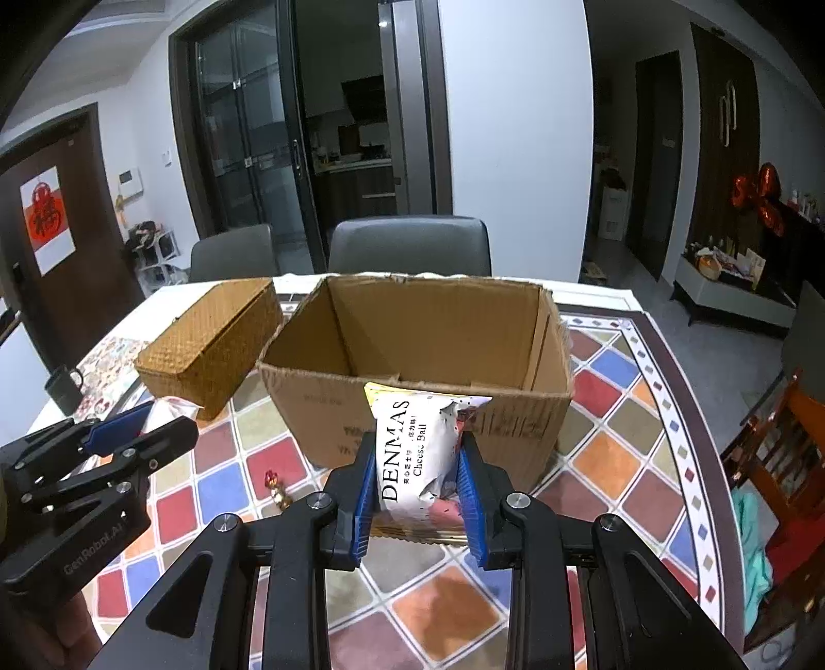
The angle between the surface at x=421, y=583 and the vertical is 90°.
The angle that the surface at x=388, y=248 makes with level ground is 62°.
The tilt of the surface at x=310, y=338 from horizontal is 90°.
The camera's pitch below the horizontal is 36°.
